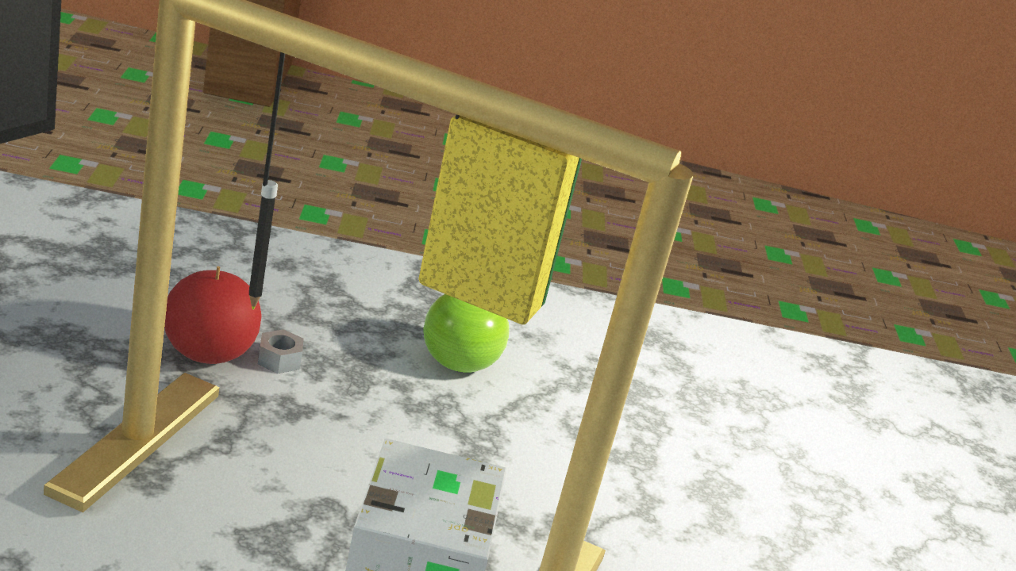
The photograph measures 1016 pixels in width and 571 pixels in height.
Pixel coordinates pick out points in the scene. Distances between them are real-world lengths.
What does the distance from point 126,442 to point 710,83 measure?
8.948 feet

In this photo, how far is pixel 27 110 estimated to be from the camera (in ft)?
3.612

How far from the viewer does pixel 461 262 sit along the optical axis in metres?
0.812

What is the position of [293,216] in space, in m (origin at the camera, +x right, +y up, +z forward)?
(-0.443, 0.142, 2.927)

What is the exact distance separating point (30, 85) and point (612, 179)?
2408 mm

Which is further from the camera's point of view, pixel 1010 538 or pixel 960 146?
pixel 960 146

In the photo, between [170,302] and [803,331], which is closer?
[170,302]

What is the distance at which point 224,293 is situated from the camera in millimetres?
1039

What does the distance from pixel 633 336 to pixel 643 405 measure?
0.369 m

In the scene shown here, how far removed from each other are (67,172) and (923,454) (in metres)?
2.158

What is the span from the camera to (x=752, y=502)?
41.72 inches

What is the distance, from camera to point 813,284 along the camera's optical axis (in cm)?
315.2

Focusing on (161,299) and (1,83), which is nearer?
(161,299)

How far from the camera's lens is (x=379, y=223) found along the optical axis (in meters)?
2.981

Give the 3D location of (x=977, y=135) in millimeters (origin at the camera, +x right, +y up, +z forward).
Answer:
(1151, 369, 3475)

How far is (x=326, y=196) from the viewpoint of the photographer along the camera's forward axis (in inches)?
119.57

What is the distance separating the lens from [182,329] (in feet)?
3.392
